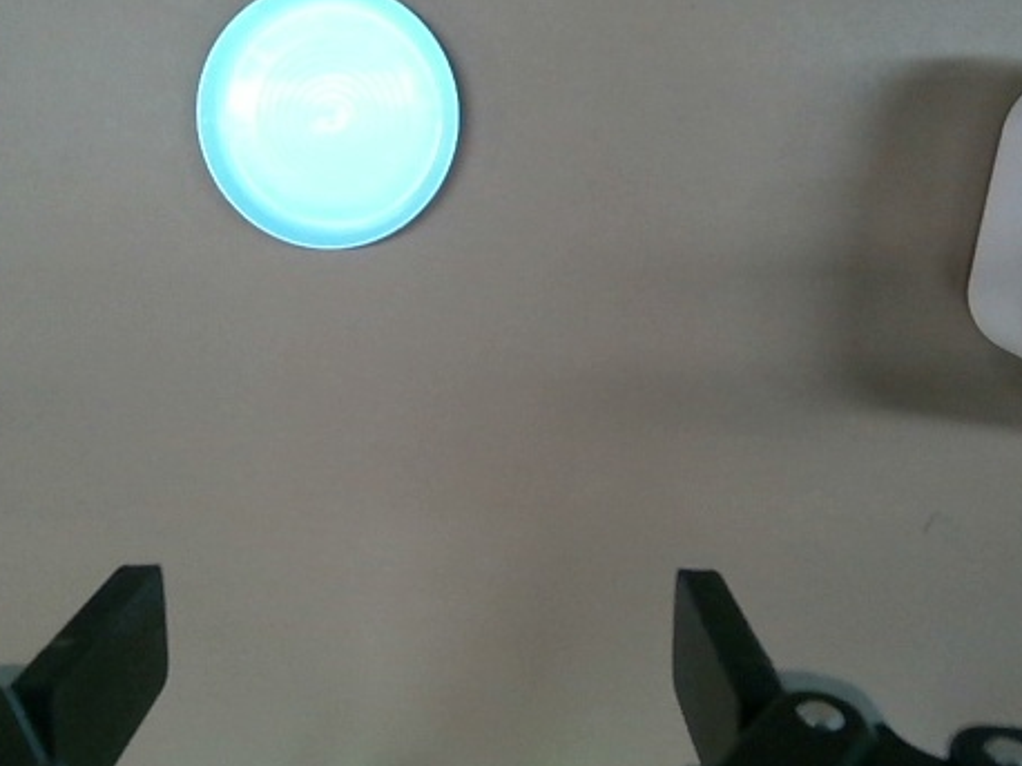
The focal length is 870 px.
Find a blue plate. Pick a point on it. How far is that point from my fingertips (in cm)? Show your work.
Where the fingertips would meet: at (419, 618), depth ~ 16.4 cm
Blue plate: at (329, 112), depth ~ 61.1 cm
Ahead = object depth - fingertip depth = 61.1 - 16.4 = 44.7 cm
Right of the fingertips ~ -9.2 cm
Down from the fingertips ~ -18.8 cm
Distance = sqrt(ahead**2 + right**2 + down**2) = sqrt(44.7**2 + (-9.2)**2 + (-18.8)**2) = 49.4 cm
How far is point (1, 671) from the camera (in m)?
0.698
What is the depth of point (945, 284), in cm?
62.0
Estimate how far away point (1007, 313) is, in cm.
54.9
